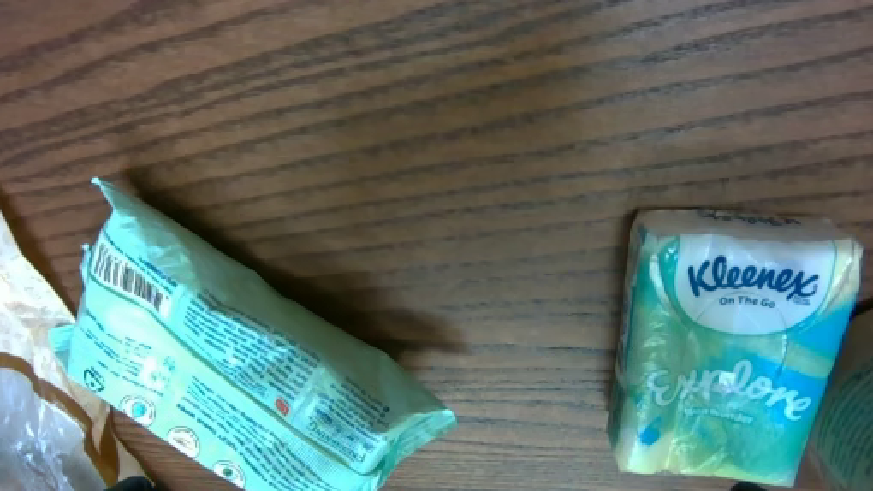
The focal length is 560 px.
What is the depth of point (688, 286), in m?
0.137
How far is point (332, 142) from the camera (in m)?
0.161
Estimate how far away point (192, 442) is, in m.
0.188
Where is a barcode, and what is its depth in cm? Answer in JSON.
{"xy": [113, 271], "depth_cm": 16.2}
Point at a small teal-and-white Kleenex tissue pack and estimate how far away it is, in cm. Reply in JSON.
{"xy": [742, 279], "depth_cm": 13.4}
